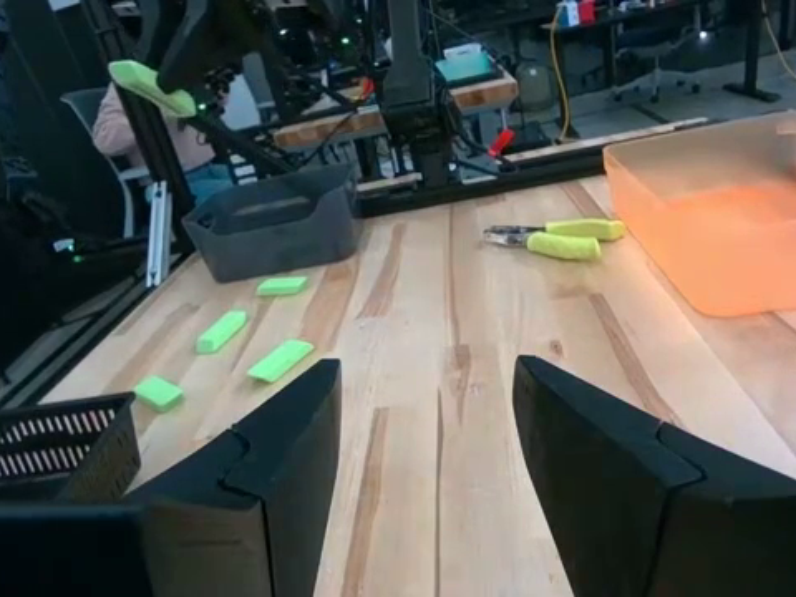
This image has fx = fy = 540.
If the dark basket located at [55, 450] swapped spots with whatever lies at the centre of the frame, would the dark basket located at [55, 450] head left or right?
Right
Which way should the dark basket located at [55, 450] slide to reach the nearer side edge of the photo, left or right?
Left
